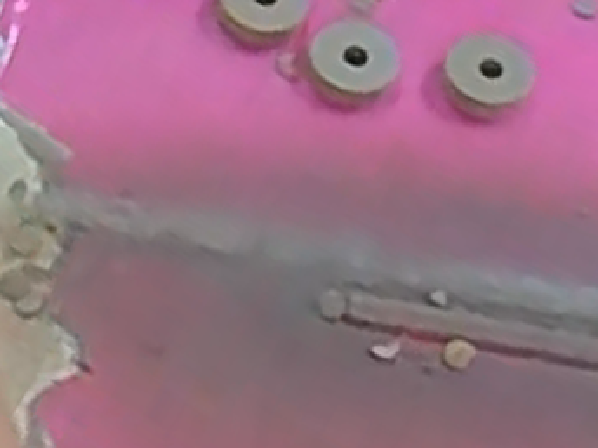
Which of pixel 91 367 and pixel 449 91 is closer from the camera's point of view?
pixel 91 367

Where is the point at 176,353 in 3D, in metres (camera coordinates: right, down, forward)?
(-0.043, 0.046, 0.483)

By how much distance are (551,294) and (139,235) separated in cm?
15.2

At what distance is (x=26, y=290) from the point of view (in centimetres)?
48.2

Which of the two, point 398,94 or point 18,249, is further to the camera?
point 398,94

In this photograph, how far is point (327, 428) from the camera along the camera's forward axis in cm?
47.9

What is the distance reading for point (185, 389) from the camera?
1.566ft

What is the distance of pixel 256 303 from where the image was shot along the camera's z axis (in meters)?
0.499

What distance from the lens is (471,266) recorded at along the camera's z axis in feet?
1.694

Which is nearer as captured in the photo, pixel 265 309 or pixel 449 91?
pixel 265 309

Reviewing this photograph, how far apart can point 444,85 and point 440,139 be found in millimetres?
23

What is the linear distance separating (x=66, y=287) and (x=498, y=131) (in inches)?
7.26

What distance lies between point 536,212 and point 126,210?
15.5cm

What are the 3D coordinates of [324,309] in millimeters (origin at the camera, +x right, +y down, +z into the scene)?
(9, 31, 499)

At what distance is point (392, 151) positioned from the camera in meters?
0.546

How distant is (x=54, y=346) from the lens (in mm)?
472

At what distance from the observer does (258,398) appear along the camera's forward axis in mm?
481

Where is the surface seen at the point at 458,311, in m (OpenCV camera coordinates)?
(0.057, 0.032, 0.503)

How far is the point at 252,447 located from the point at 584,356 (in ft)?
0.406

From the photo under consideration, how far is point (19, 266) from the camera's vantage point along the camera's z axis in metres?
0.490

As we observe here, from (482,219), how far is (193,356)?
127mm
